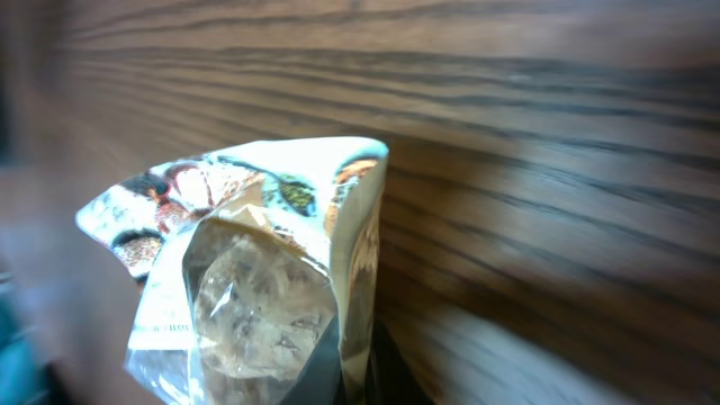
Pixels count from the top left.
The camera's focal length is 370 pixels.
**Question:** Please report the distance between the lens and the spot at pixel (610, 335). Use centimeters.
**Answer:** 8 cm

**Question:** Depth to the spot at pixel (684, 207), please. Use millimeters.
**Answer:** 68 mm

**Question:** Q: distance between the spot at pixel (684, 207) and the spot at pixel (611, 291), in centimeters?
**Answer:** 2 cm

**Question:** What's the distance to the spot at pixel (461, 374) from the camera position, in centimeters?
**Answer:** 10 cm

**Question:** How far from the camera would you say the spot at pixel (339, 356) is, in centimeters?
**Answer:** 7 cm

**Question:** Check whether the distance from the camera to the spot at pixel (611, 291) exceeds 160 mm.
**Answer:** no

